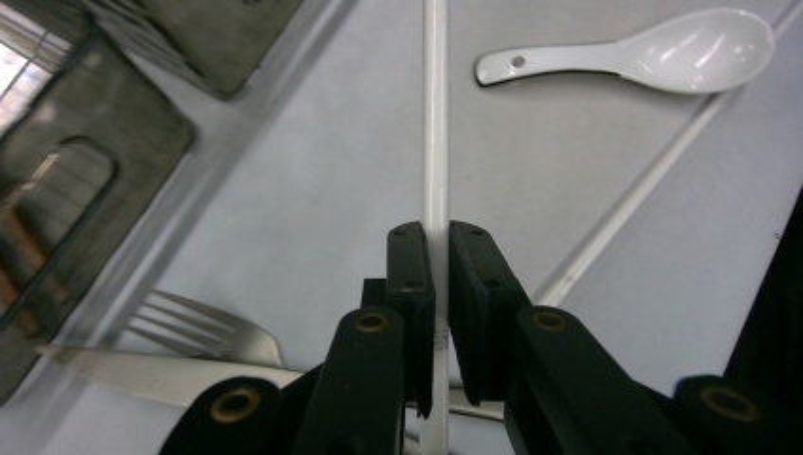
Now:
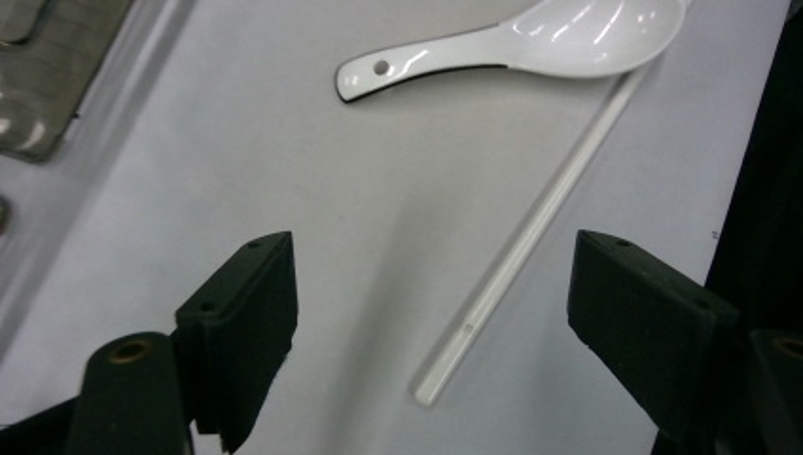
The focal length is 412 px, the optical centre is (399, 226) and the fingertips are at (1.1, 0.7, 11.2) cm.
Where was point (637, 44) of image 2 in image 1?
[729, 71]
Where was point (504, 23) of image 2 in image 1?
[621, 41]
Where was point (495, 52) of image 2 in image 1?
[611, 62]
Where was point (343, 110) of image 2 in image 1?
[478, 92]
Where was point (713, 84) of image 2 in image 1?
[785, 113]
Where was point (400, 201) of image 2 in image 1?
[518, 172]
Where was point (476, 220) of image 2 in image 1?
[579, 195]
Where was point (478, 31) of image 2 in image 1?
[599, 44]
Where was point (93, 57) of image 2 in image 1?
[279, 23]
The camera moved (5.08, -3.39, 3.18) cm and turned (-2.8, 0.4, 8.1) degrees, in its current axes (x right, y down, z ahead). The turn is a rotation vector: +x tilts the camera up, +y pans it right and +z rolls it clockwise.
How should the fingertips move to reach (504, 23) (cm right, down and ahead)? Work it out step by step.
Match in image 1: (621, 41)
Lens distortion: small
With the camera's turn undone = (621, 41) rotated by (2.8, -0.4, -8.1) degrees = (593, -13)
Shift in x = 593 - 504 = 89 px
Pixels from centre = 593 - 399 = 194 px
Depth = (focal length · move right - pixels from centre · move ahead) / shift = (412 · 5.08 - 194 · 3.18) / 89 = (2092.96 - 616.92) / 89 = 1476.04 / 89 = 16.6 cm
Right of the camera = (x - centre x) · depth / focal length = (504 - 399) · 16.6 / 412 = 4.2 cm
Down from the camera = (y - centre y) · depth / focal length = (23 - 226) · 16.6 / 412 = -8.2 cm
From the fingertips = (right, down, depth) - fingertips = (4.2, -8.2, 16.6) - (1.1, 0.7, 11.2) = (3.1, -8.9, 5.4) cm
If I closed now, would that point be between the fingertips? no
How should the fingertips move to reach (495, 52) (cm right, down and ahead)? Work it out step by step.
Match in image 1: (611, 62)
Lens distortion: small
With the camera's turn undone = (611, 62) rotated by (2.8, -0.4, -8.1) degrees = (585, 10)
Shift in x = 585 - 495 = 90 px
Pixels from centre = 585 - 399 = 186 px
Depth = (focal length · move right - pixels from centre · move ahead) / shift = (412 · 5.08 - 186 · 3.18) / 90 = (2092.96 - 591.48) / 90 = 1501.48 / 90 = 16.7 cm
Right of the camera = (x - centre x) · depth / focal length = (495 - 399) · 16.7 / 412 = 3.9 cm
Down from the camera = (y - centre y) · depth / focal length = (52 - 226) · 16.7 / 412 = -7.1 cm
From the fingertips = (right, down, depth) - fingertips = (3.9, -7.1, 16.7) - (1.1, 0.7, 11.2) = (2.8, -7.8, 5.5) cm
If I closed now, would that point be between the fingertips? no
